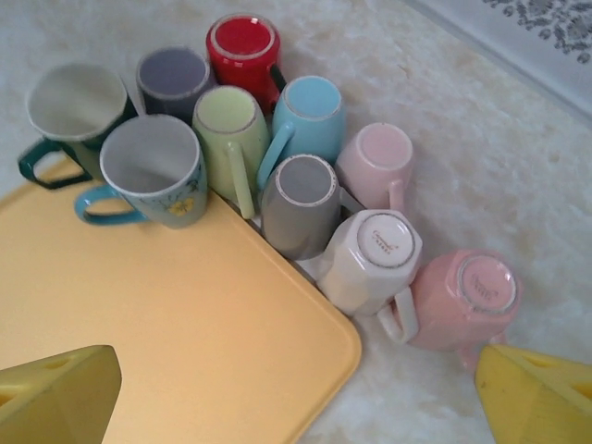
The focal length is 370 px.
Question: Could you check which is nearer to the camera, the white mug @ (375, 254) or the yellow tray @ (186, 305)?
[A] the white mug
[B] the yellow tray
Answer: A

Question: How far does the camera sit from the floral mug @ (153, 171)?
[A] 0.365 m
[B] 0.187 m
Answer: A

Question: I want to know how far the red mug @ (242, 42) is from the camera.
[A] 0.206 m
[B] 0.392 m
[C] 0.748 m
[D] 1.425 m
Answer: B

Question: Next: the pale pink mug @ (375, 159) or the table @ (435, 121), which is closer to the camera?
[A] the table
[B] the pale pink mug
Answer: B

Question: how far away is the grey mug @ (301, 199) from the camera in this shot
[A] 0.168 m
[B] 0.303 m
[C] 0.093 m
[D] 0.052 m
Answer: B

